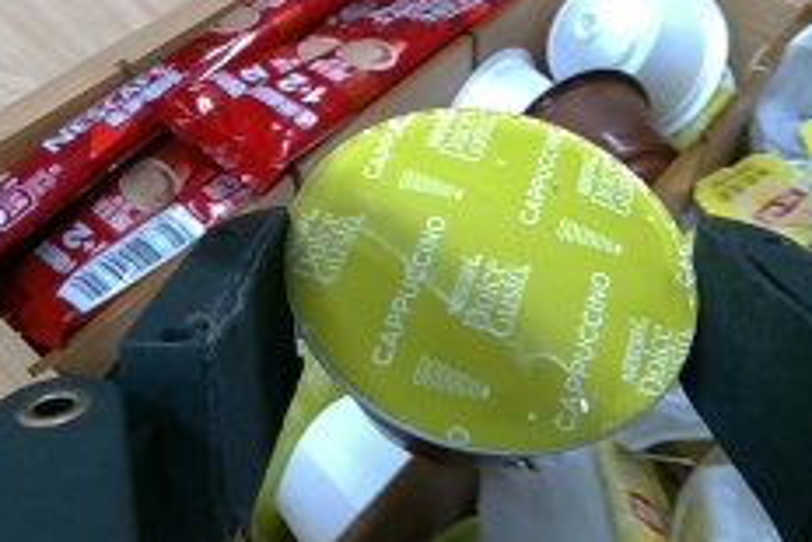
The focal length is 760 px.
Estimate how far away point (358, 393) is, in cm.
7.5
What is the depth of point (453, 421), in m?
0.073
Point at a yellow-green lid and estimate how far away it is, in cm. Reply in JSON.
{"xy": [488, 253], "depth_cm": 8.4}
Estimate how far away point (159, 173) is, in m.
0.206
